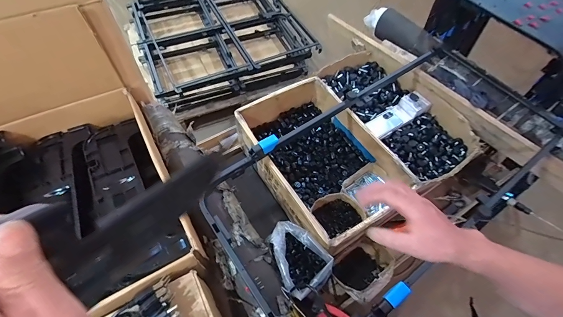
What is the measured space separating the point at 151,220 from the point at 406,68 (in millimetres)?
1017

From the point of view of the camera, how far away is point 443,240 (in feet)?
1.357

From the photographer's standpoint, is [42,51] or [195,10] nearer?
[42,51]

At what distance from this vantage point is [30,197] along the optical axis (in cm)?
71.9

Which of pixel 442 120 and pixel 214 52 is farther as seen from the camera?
pixel 214 52

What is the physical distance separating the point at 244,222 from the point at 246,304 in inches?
7.61

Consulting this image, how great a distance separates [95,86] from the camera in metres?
0.846

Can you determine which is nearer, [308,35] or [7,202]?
[7,202]

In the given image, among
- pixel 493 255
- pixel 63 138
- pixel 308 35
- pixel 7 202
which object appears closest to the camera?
pixel 493 255

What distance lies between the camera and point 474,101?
1.000 meters

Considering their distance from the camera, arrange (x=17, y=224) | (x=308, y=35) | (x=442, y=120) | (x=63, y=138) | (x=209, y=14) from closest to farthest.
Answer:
(x=17, y=224), (x=63, y=138), (x=442, y=120), (x=308, y=35), (x=209, y=14)

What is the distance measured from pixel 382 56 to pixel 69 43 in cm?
104.5

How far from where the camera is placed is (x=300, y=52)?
6.683 ft

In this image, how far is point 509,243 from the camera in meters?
1.550

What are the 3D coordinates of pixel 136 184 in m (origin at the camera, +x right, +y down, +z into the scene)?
(-0.396, 0.070, 0.796)

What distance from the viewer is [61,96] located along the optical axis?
0.828m

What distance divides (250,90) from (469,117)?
4.336ft

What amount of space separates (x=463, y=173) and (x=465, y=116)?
21.6cm

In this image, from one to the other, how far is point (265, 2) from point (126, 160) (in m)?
2.089

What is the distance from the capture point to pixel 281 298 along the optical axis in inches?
25.99

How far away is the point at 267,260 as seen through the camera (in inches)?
28.70

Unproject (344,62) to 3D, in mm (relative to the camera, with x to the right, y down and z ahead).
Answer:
(265, -400, 1215)

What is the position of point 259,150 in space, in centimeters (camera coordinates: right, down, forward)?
(-5.9, -2.1, 79.1)
